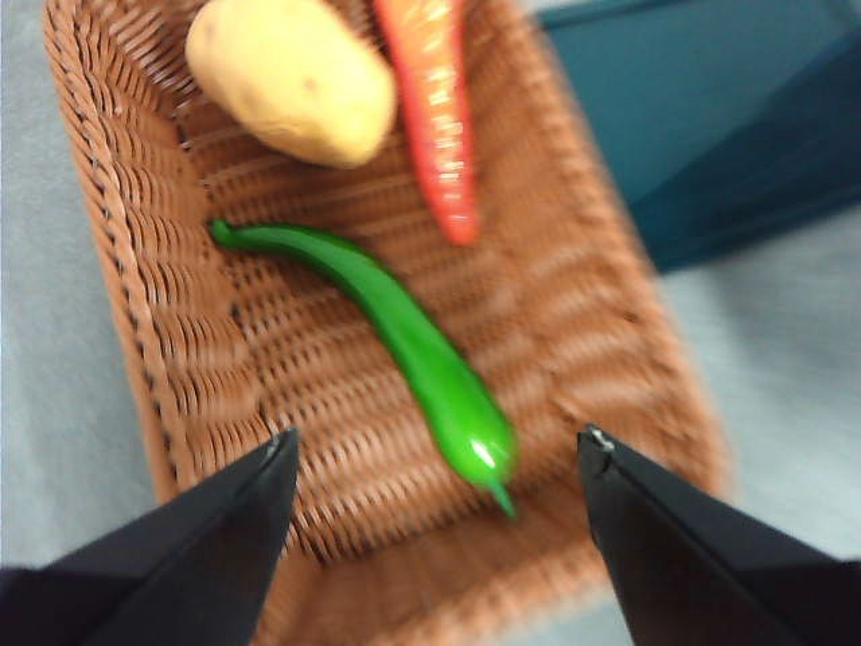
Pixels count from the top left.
aim check on the round yellow-orange fruit at (289,80), tolerance 4 cm
(yes/no) -> no
aim check on the glossy green elongated pepper at (392,330), tolerance 4 cm
(yes/no) -> yes
aim check on the orange-red carrot-like vegetable at (437,113), tolerance 3 cm
(yes/no) -> no
Give the along-axis distance from the fingertip plane to the orange-red carrot-like vegetable at (437,113). -> 18.4 cm
Guess how far the round yellow-orange fruit at (289,80) is from the lens. -> 25.3 cm
Given the gripper's current pointing direction, how far ahead of the fingertips is the glossy green elongated pepper at (392,330)? -> 12.6 cm
